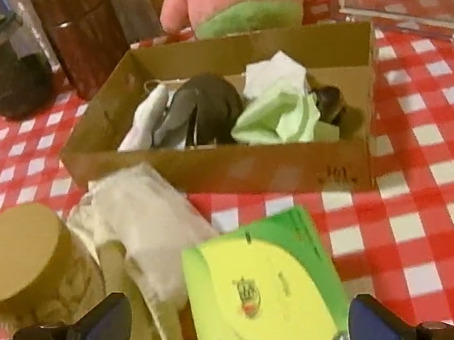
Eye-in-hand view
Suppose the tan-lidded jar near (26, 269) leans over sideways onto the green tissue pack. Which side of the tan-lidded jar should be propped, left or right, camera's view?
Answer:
right
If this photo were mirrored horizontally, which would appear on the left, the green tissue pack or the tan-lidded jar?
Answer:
the green tissue pack
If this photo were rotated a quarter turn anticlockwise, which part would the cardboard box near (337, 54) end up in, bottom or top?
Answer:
top
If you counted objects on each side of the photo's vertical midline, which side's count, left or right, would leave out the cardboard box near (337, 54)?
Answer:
left
